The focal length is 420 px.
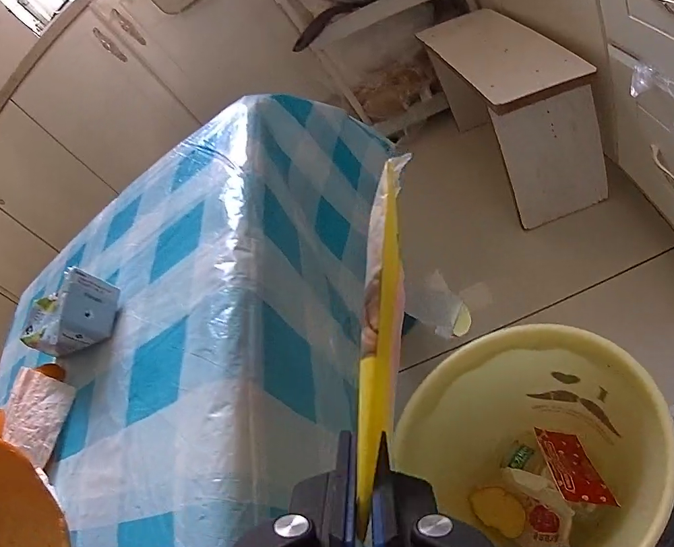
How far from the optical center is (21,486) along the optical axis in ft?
0.624

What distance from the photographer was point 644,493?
0.205 metres

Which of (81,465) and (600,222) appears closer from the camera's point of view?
(81,465)

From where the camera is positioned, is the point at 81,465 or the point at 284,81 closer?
the point at 81,465

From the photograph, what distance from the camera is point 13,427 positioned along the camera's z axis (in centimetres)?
24.1

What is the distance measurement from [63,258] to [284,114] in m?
0.346

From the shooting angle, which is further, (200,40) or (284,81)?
(284,81)

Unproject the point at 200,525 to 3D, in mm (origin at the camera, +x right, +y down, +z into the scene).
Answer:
(-58, 99, 139)

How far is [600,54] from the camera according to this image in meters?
0.424

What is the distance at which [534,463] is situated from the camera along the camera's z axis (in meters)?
0.395

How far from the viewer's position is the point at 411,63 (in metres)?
0.852

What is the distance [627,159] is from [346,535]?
646 mm

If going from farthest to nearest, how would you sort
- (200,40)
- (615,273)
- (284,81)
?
(284,81)
(200,40)
(615,273)

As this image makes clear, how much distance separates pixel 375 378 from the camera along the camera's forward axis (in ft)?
0.317

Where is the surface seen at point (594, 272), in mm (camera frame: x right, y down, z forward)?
(390, -16, 546)

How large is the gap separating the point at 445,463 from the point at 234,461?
10.16 inches

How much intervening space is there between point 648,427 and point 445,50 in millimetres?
635

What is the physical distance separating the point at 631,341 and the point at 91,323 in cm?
62.0

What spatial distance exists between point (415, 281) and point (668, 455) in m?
0.531

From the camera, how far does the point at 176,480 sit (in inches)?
6.27

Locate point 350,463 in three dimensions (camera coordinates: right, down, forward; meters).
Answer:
(0.003, 0.047, 0.096)

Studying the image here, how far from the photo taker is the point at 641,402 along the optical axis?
23.3 cm

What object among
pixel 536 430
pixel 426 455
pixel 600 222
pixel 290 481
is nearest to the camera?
pixel 290 481
